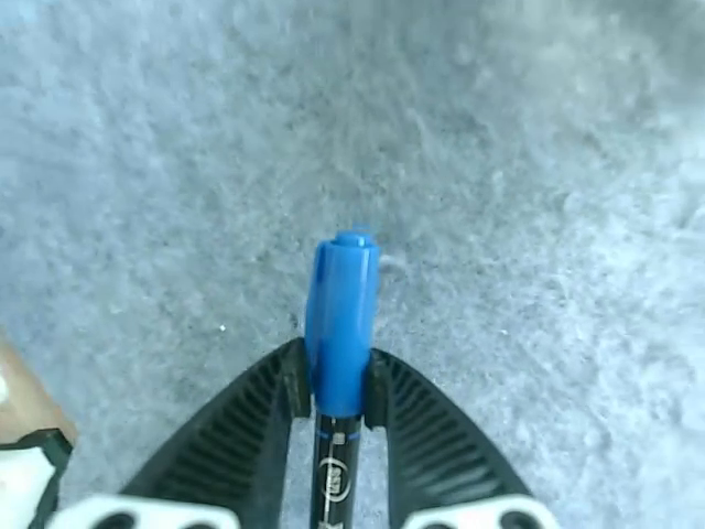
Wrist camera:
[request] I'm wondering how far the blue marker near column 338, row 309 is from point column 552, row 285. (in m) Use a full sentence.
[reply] The distance separating point column 552, row 285 and the blue marker near column 338, row 309 is roughly 0.08 metres.
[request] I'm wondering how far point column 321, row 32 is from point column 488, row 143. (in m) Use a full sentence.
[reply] The distance separating point column 488, row 143 and point column 321, row 32 is roughly 0.06 metres.
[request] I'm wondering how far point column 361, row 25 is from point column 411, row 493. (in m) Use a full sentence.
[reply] The distance separating point column 411, row 493 and point column 361, row 25 is roughly 0.14 metres.
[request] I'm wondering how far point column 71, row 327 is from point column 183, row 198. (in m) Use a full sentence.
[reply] The distance separating point column 183, row 198 and point column 71, row 327 is roughly 0.05 metres.
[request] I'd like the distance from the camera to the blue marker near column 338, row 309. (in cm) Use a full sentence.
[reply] The range from the camera to the blue marker near column 338, row 309 is 11 centimetres.
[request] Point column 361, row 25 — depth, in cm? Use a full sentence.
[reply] Point column 361, row 25 is at a depth of 16 centimetres.
